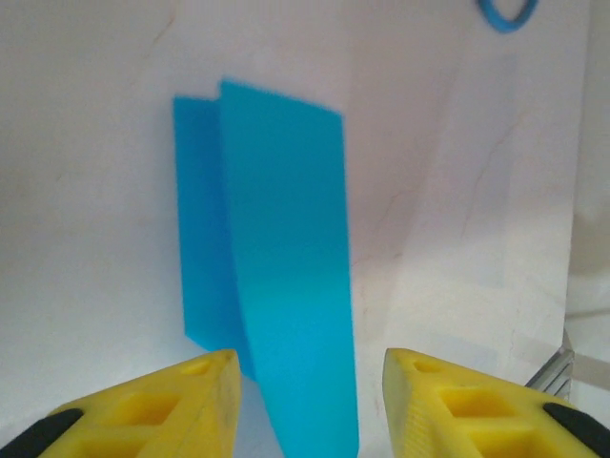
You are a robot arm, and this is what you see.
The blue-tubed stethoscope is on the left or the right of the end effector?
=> Right.
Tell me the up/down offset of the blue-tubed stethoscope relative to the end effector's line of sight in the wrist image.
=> Up: 9.0 centimeters.
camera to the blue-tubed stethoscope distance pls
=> 31.6 centimeters.
